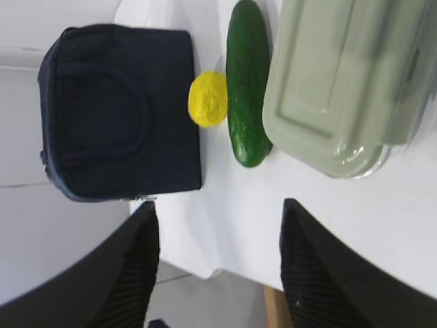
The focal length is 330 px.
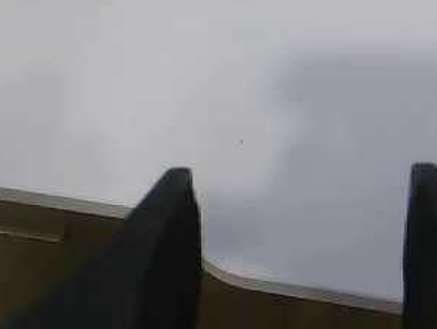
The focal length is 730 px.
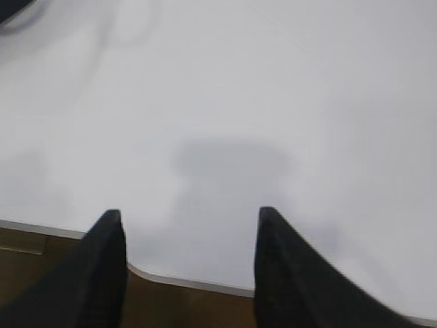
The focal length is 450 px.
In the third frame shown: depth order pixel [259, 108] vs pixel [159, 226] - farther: pixel [259, 108]
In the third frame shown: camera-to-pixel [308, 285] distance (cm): 8.3
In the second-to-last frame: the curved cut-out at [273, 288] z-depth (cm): 34.7
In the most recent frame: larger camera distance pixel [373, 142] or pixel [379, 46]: pixel [379, 46]
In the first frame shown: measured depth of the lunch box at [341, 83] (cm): 18.8
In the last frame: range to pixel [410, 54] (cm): 47.7
